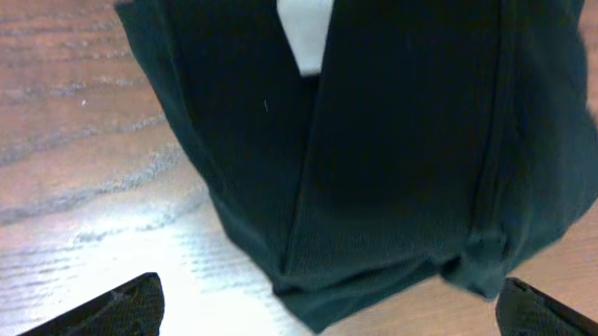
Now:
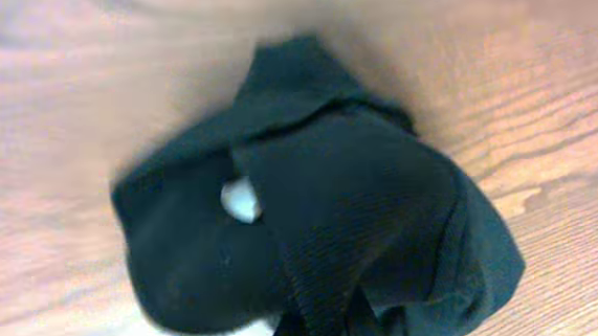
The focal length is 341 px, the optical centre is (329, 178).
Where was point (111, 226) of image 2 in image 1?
out of view
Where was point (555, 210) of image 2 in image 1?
out of view
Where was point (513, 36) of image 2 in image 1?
out of view
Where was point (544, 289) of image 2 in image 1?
hidden
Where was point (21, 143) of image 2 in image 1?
out of view
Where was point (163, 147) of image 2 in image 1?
out of view
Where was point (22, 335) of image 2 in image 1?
out of view
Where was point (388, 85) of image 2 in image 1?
out of view
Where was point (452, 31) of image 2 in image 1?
out of view
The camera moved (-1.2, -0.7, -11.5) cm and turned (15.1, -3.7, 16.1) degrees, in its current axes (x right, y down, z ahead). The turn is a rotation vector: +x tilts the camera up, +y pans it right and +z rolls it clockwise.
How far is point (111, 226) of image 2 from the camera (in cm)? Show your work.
Same point in image 1: out of view, so can't triangulate
Estimated depth ~ 25.1 cm
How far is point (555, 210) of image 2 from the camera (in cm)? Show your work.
Same point in image 1: out of view, so can't triangulate
Estimated depth ~ 30.0 cm
